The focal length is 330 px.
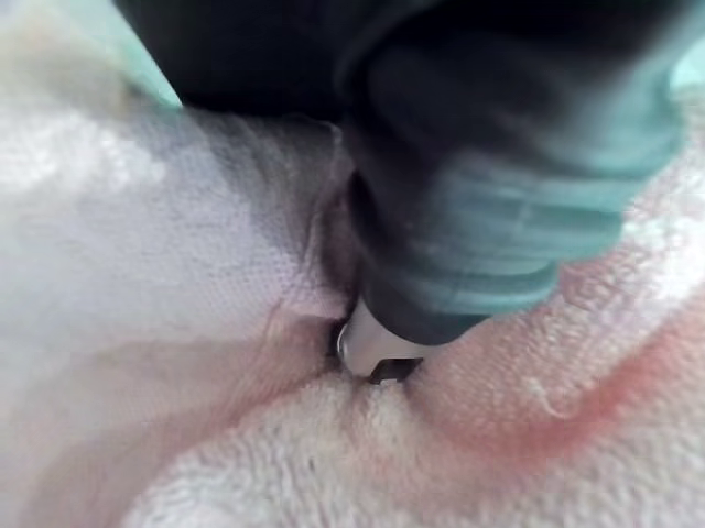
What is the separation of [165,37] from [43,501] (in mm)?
135

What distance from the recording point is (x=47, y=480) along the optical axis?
98 mm

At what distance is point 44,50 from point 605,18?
17.8 centimetres

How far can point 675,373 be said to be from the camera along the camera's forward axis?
0.08m

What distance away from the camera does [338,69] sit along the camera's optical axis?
0.220ft

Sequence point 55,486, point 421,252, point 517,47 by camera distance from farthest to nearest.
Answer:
point 55,486 > point 421,252 > point 517,47

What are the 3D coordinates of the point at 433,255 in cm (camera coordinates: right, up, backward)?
(1.5, 0.4, -6.9)

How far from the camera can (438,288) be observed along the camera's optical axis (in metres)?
0.07

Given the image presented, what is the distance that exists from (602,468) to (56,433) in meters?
0.15

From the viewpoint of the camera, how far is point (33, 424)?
10.2 centimetres

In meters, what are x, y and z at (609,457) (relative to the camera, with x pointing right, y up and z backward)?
(0.059, -0.043, -0.080)

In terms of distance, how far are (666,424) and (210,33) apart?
0.14m

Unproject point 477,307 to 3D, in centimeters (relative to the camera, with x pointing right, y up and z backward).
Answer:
(2.6, -0.7, -7.6)

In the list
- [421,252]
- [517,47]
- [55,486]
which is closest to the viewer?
[517,47]

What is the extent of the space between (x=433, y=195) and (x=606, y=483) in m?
0.08

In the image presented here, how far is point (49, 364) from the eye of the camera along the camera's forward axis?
0.10m

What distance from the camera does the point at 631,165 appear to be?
58 millimetres

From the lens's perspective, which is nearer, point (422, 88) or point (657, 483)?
point (422, 88)

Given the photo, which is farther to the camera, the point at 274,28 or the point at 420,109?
the point at 274,28

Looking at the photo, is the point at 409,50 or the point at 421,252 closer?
the point at 409,50

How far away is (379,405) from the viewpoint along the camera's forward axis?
0.262ft

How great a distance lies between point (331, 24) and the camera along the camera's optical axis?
0.06m

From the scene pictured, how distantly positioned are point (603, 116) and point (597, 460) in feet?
0.26
